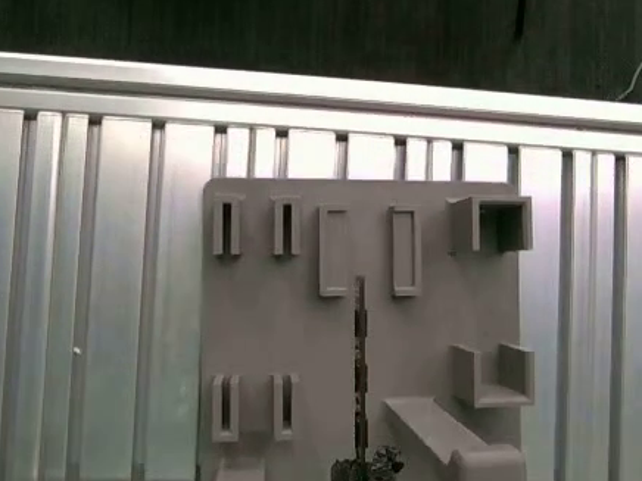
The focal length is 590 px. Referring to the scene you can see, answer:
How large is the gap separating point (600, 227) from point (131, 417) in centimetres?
33.5

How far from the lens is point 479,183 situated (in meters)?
0.388

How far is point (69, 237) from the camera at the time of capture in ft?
1.186

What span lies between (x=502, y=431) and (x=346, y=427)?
0.340ft

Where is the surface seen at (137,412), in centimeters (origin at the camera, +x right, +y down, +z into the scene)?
(-11.4, 10.7, 36.2)

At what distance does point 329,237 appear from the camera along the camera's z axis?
364 mm

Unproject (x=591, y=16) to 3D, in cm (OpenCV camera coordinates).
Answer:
(58.8, -48.8, 125.8)

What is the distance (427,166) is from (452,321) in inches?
4.08

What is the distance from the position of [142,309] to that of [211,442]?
92mm

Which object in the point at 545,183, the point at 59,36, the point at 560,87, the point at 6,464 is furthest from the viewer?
the point at 560,87

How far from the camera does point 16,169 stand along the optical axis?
36.0cm

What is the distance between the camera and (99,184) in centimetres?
36.5

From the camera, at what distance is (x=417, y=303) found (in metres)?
0.376

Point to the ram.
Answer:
(360, 368)

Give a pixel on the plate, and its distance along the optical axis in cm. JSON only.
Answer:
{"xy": [299, 352], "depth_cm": 36.7}

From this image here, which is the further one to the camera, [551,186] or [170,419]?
[551,186]

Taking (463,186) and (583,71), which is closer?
(463,186)

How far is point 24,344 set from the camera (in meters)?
0.356

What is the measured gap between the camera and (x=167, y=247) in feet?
1.205
